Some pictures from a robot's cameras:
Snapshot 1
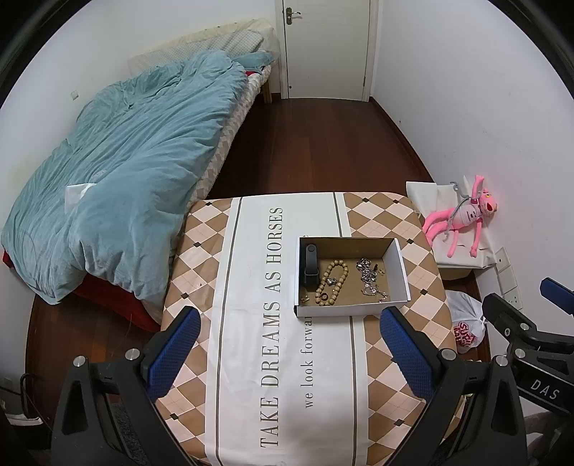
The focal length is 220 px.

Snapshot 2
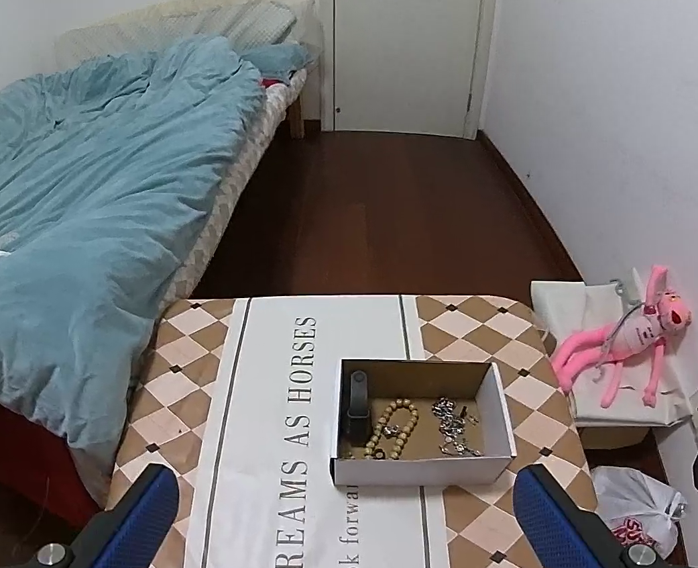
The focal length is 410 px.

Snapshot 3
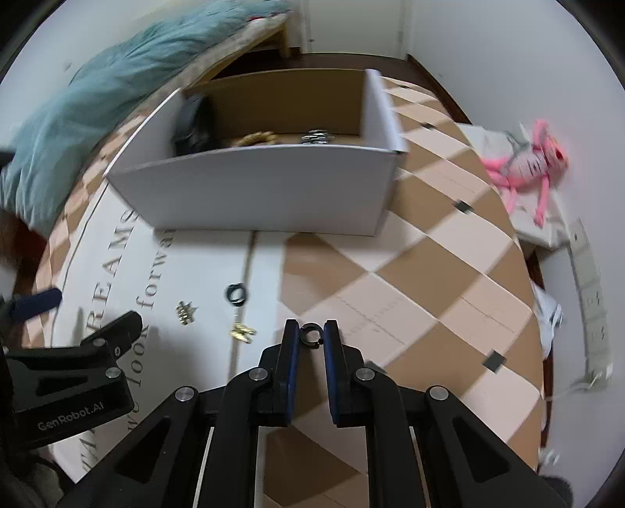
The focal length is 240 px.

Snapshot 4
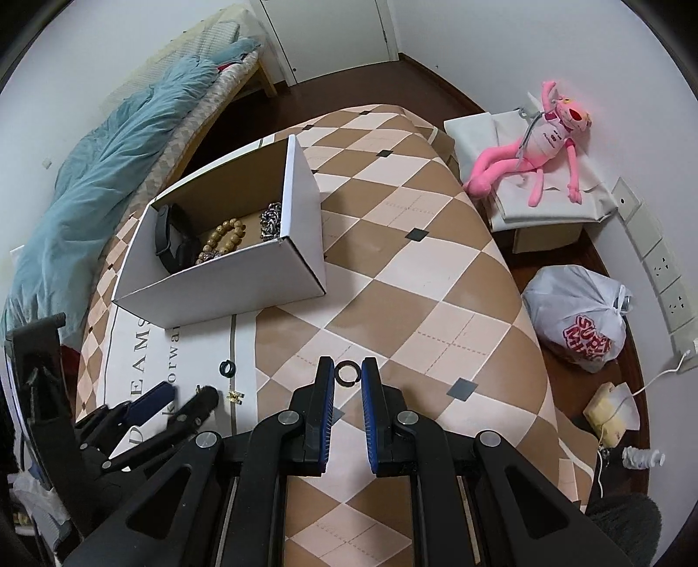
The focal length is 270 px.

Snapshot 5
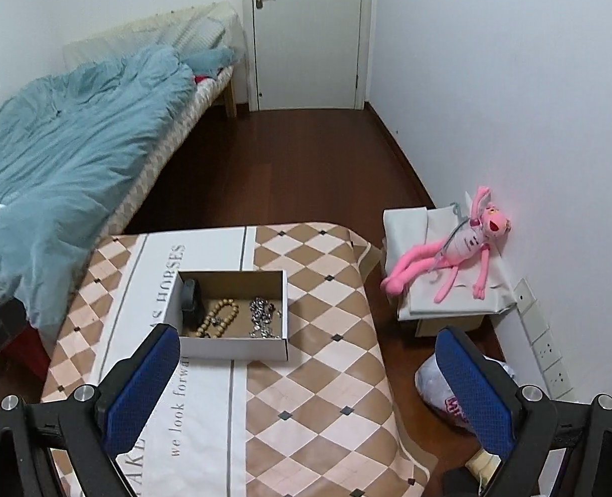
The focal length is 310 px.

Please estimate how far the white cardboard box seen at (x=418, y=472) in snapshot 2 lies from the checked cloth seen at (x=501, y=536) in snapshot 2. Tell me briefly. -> Somewhere around 12.2cm.
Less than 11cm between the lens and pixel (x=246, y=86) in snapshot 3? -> No
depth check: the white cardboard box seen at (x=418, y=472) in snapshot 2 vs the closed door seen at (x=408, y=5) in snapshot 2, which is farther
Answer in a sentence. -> That's the closed door.
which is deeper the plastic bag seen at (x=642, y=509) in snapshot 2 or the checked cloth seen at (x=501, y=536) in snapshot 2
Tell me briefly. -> the plastic bag
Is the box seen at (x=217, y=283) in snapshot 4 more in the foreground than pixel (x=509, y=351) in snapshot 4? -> No
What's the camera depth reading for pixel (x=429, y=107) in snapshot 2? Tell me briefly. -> 226.3cm from the camera.
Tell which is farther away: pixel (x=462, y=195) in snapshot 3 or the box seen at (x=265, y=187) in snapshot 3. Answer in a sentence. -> Pixel (x=462, y=195) in snapshot 3, it's more distant.
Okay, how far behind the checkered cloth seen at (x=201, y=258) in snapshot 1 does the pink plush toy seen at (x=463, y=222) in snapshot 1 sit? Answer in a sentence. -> That's about 25.8cm.
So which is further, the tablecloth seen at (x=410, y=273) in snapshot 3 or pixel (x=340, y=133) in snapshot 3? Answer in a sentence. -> The farther one is pixel (x=340, y=133) in snapshot 3.
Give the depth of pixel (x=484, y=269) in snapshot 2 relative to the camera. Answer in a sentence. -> I'd say 140.9cm.
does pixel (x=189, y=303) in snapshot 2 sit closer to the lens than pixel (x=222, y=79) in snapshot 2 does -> Yes
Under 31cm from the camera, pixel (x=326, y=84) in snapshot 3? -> Yes
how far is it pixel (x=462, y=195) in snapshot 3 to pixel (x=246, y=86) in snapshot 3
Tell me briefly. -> Just about 20.7cm.
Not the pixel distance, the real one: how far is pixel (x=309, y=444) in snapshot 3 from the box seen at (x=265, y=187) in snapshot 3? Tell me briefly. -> approx 14.0cm
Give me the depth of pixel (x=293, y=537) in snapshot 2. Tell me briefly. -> Depth: 35.0cm.
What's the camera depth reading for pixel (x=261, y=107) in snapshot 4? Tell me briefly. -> 156.0cm, roughly.
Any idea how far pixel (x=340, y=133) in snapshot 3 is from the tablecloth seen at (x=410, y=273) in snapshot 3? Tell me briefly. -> Somewhere around 14.6cm.
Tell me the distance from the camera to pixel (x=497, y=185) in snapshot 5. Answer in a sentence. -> The depth is 79.8cm.
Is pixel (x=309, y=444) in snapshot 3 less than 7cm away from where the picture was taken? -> No
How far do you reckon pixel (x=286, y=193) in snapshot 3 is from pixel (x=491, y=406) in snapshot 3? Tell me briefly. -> Roughly 17.6cm in a straight line.
